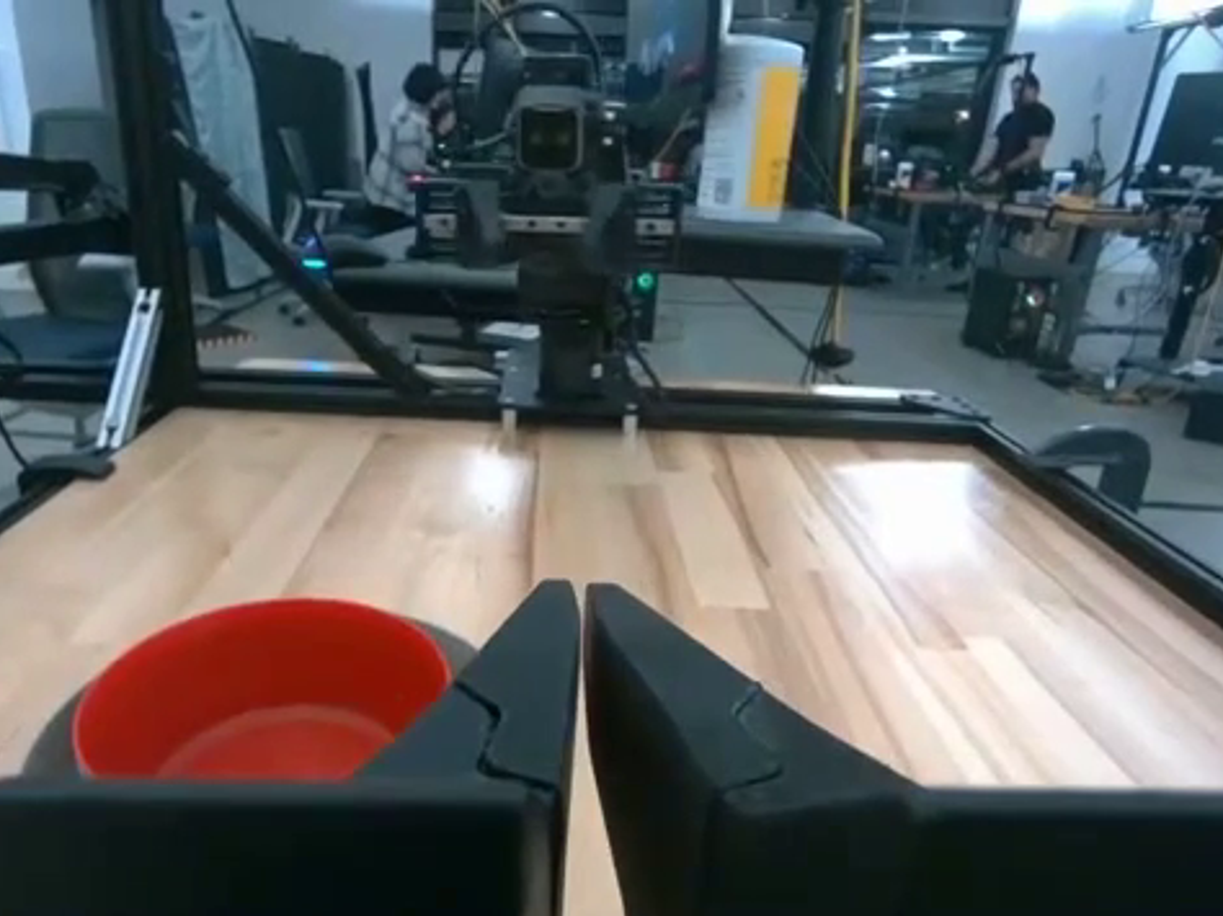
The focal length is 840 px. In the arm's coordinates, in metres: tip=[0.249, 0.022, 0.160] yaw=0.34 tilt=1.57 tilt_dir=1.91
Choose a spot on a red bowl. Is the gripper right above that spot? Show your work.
Red bowl: pixel (267, 685)
Spot straight below the gripper: below the image
Offset right in the image ~ -0.098 m
Offset up in the image ~ 0.175 m
Image right, in the arm's axes = (cos(yaw), sin(yaw)) = (cos(0.34), sin(0.34)) = (0.943, 0.333)
Image up, in the arm's axes = (-sin(yaw), cos(yaw)) = (-0.333, 0.943)
Move = offset right * image right + offset up * image up = -0.098 * (0.943, 0.333) + 0.175 * (-0.333, 0.943) = (-0.151, 0.132) m
Goal = tip + move = (0.249, 0.022) + (-0.151, 0.132) = (0.098, 0.154) m
Length of the move = sqrt((-0.151)**2 + 0.132**2) = 0.201 m
Lined up (within 0.02 m)? 0.201 >= 0.02, so no
